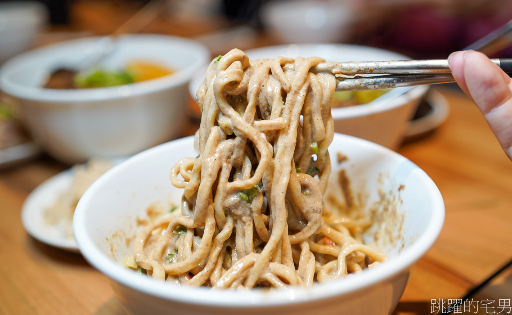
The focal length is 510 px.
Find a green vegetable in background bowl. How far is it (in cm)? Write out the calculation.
Location: (102, 78)
Edge pixels: (74, 80), (132, 77)
Size in pixels = √((132 − 74)² + (80 − 77)²) = 58 px
Physical size ≈ 5.2 cm
Depth = focal length × physical size / size in pixels = 510 × 5.2 / 58 = 45.7 cm
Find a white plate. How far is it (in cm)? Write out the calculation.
Location: (39, 208)
Edge pixels: (47, 244), (48, 179)
Size in pixels = √((48 − 47)² + (244 − 179)²) = 65 px
Physical size ≈ 4.6 cm
Depth = focal length × physical size / size in pixels = 510 × 4.6 / 65 = 36.1 cm
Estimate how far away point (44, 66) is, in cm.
50.6
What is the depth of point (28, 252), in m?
0.347
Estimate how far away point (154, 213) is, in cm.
30.5
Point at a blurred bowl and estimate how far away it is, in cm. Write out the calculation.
Location: (357, 117)
Edge pixels: (203, 68), (412, 115)
Size in pixels = √((412 − 203)² + (115 − 68)²) = 214 px
Physical size ≈ 15.3 cm
Depth = focal length × physical size / size in pixels = 510 × 15.3 / 214 = 36.5 cm
